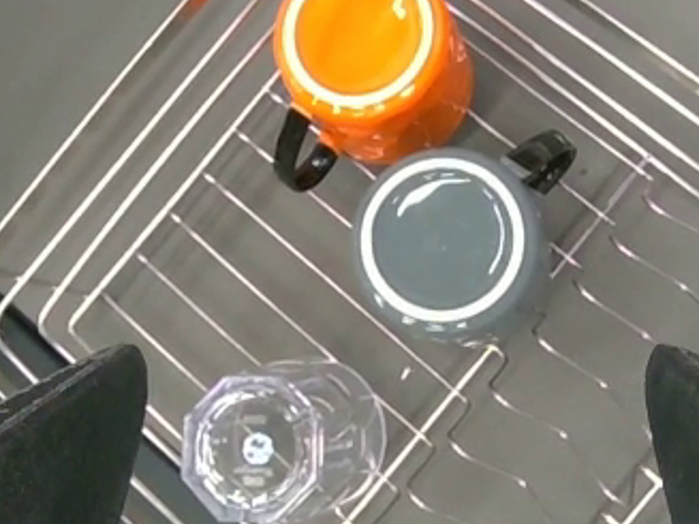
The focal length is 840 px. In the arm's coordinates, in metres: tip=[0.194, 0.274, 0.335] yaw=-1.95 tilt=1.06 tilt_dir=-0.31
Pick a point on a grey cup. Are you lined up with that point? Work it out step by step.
Grey cup: at (449, 242)
Where the gripper would land, going straight down: (476, 391)
Gap right in the image: about -0.005 m
Gap up in the image: about 0.061 m
Image right, in the arm's axes = (cos(yaw), sin(yaw)) = (cos(-1.95), sin(-1.95)) = (-0.370, -0.929)
Image up, in the arm's axes = (-sin(yaw), cos(yaw)) = (0.929, -0.370)
Move = gap right * image right + gap up * image up = -0.005 * (-0.370, -0.929) + 0.061 * (0.929, -0.370) = (0.059, -0.018) m
New position = tip + move = (0.194, 0.274) + (0.059, -0.018) = (0.253, 0.256) m
Length of the move = sqrt(0.059^2 + (-0.018)^2) = 0.062 m
Lined up (within 0.02 m)? 0.062 >= 0.02, so no
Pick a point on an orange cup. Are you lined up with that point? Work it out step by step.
Orange cup: at (375, 65)
Where the gripper would land, going straight down: (476, 391)
Gap right in the image: about -0.039 m
Gap up in the image: about 0.144 m
Image right, in the arm's axes = (cos(yaw), sin(yaw)) = (cos(-1.95), sin(-1.95)) = (-0.370, -0.929)
Image up, in the arm's axes = (-sin(yaw), cos(yaw)) = (0.929, -0.370)
Move = gap right * image right + gap up * image up = -0.039 * (-0.370, -0.929) + 0.144 * (0.929, -0.370) = (0.148, -0.017) m
New position = tip + move = (0.194, 0.274) + (0.148, -0.017) = (0.342, 0.257) m
Length of the move = sqrt(0.148^2 + (-0.017)^2) = 0.149 m
Lined up (within 0.02 m)? 0.149 >= 0.02, so no
